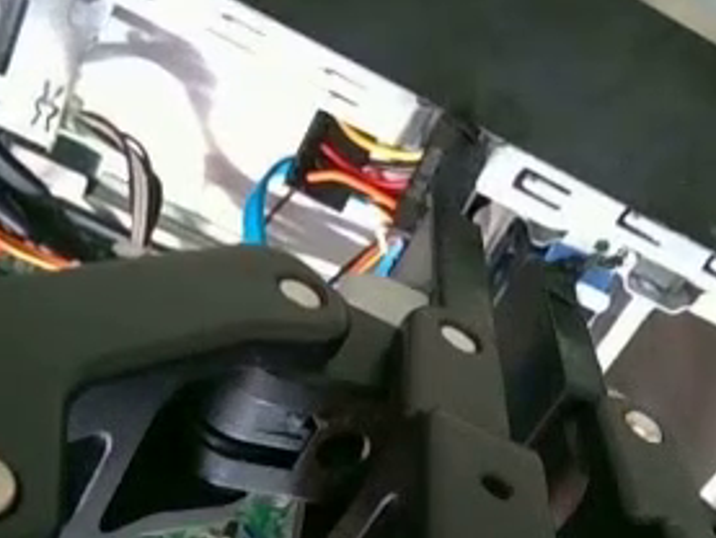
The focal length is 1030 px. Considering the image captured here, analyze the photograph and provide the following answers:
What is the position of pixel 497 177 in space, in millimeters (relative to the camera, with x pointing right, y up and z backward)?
(29, 19, -213)

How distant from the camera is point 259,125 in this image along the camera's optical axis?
0.391 m

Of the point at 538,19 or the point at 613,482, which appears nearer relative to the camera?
the point at 613,482

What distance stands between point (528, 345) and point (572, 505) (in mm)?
32

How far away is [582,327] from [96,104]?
0.943ft

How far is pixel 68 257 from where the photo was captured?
307 millimetres

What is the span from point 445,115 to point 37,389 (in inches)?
5.28

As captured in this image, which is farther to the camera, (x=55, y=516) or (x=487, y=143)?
(x=487, y=143)

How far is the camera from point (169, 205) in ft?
1.343

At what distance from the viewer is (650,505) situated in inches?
4.21

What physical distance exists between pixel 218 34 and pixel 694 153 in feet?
0.316

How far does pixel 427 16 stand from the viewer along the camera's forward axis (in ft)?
0.638

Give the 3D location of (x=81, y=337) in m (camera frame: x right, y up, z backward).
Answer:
(-0.024, -0.006, -0.090)

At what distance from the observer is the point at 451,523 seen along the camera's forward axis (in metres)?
0.082

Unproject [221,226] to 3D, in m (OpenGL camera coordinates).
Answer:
(-0.054, 0.016, -0.411)

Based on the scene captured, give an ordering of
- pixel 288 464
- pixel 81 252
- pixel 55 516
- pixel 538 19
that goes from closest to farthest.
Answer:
pixel 55 516
pixel 288 464
pixel 538 19
pixel 81 252

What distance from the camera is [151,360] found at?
9.2 cm

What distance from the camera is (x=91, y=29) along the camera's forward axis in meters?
0.319

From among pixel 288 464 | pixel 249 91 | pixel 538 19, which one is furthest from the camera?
pixel 249 91

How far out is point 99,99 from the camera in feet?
1.283

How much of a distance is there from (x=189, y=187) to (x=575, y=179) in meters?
0.227

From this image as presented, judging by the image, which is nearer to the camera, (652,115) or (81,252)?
(652,115)

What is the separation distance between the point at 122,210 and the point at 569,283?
0.278 metres
